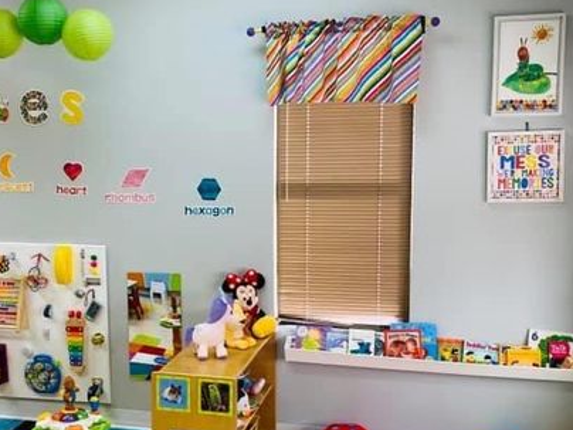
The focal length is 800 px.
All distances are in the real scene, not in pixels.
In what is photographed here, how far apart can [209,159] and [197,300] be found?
2.49 ft

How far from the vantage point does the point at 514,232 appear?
3.94m

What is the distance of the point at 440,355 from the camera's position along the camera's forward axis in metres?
4.03

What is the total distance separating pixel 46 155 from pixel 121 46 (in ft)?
2.43

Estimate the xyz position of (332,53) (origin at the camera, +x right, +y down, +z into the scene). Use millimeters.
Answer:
(217, -782, 3931)

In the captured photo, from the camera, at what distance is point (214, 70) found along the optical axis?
413 centimetres

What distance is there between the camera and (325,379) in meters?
4.17

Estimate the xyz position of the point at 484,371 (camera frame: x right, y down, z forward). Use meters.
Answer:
(0.95, 0.76, 3.96)

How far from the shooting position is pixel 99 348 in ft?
14.3

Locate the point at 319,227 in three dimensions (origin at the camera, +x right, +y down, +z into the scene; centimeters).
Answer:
(17, 7, 413)

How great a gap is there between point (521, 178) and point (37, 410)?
115 inches

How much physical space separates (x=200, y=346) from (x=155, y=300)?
74 centimetres

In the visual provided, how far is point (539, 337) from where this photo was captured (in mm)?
3948

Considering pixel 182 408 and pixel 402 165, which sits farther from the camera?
pixel 402 165

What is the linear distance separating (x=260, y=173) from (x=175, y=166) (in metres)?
0.47

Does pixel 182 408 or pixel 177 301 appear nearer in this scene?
pixel 182 408

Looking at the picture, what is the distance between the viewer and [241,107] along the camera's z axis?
4119mm

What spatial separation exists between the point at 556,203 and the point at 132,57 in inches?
88.3

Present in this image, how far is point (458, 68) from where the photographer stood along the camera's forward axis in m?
3.93

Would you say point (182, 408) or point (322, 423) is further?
point (322, 423)

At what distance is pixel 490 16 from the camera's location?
3.88 meters
